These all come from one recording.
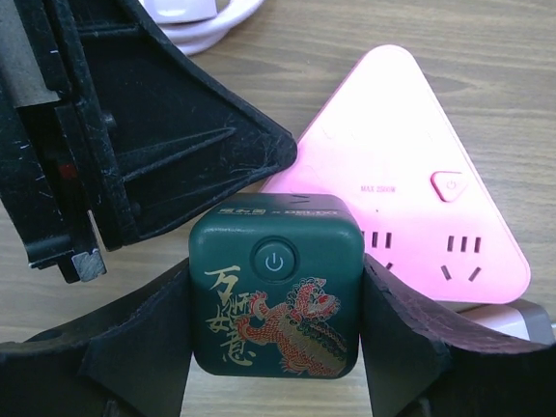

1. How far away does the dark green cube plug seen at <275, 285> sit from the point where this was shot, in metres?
0.12
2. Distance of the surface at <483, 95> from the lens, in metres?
0.20
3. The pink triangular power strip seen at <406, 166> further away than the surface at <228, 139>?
yep
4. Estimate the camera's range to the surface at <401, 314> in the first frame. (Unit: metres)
0.09
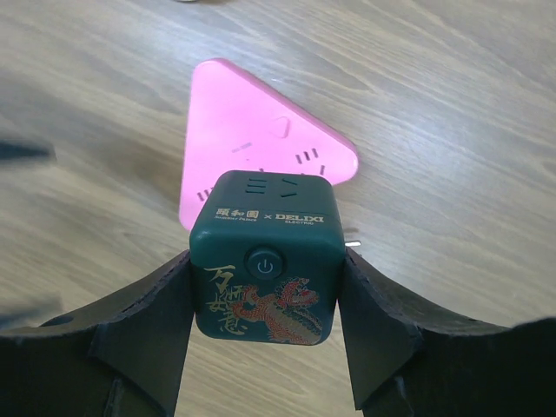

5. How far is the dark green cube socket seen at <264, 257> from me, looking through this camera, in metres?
0.12
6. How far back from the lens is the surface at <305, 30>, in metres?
0.26
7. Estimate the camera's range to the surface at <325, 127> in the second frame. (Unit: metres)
0.25
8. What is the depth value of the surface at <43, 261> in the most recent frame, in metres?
0.36
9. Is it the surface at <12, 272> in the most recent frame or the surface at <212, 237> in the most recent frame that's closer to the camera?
surface at <212, 237> in the most recent frame
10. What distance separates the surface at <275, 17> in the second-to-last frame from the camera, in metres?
0.21
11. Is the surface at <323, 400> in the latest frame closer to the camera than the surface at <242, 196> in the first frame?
nope
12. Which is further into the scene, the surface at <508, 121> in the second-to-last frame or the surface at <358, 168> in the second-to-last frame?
surface at <508, 121> in the second-to-last frame
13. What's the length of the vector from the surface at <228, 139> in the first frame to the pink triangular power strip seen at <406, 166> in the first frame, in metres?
0.08
